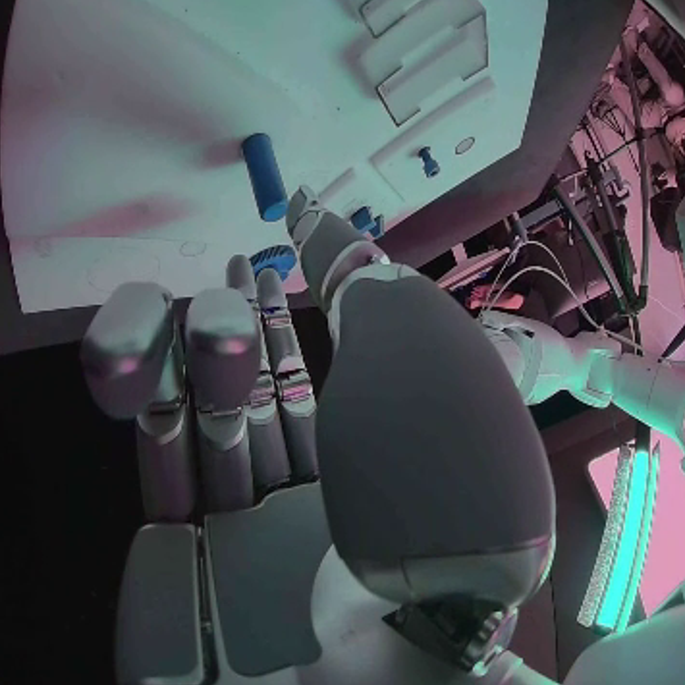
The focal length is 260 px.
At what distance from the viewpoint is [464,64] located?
0.10 m

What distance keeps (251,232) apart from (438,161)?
0.622ft

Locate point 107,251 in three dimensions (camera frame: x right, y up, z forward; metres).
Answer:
(-0.171, 0.051, 0.137)

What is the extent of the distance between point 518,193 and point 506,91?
379mm

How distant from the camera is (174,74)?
0.07 meters

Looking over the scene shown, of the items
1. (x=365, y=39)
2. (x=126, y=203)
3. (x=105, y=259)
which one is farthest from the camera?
(x=105, y=259)

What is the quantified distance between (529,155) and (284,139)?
1.240ft

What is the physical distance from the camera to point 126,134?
0.268 ft

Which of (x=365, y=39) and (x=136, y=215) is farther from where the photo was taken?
(x=136, y=215)

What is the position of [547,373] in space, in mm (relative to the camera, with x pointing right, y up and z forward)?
(319, -42, 332)

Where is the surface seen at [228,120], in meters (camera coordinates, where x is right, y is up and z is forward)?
(-0.060, 0.094, 0.110)

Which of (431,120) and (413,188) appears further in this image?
(413,188)

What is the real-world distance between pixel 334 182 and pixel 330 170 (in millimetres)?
15

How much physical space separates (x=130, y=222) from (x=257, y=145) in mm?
99

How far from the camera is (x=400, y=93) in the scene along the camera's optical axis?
4.61 inches

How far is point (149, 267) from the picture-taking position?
18.2cm

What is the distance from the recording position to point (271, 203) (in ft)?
0.37

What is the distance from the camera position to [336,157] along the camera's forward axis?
0.576 ft

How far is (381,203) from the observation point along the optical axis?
0.26m

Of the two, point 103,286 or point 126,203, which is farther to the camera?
point 103,286

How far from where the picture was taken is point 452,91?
0.479ft

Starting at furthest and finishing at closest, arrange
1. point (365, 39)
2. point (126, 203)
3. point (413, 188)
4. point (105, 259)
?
point (413, 188) → point (105, 259) → point (126, 203) → point (365, 39)

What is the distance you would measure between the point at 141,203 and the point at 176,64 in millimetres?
81
